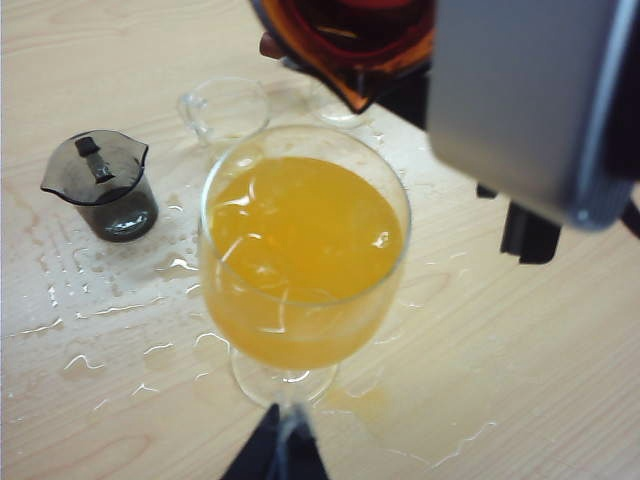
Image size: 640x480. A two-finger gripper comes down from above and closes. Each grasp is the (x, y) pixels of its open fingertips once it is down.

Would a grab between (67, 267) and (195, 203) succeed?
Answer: No

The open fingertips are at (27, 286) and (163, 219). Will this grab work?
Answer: No

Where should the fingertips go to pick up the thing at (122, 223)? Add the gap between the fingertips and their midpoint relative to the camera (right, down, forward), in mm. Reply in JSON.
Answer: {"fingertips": [[42, 218], [170, 163]], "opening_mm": 90, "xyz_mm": [-153, -36, 318]}

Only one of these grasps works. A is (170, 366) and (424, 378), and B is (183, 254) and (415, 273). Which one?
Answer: B

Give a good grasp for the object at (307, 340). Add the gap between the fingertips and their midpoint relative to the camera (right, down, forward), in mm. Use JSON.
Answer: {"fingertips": [[184, 245], [416, 286]], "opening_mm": 90, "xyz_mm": [-10, 10, 173]}

